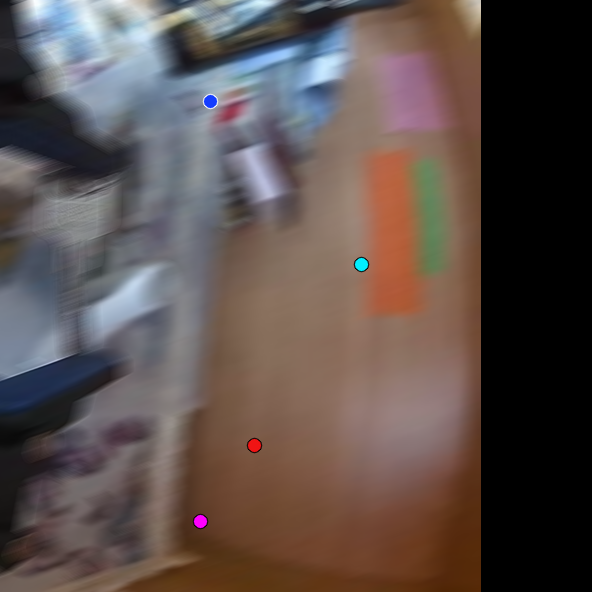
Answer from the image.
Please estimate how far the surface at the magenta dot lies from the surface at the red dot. about 13.5 cm
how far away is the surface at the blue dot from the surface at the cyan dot about 26.1 cm
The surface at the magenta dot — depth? about 41.4 cm
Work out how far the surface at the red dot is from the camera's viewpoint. about 41.4 cm
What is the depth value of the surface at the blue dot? about 39.0 cm
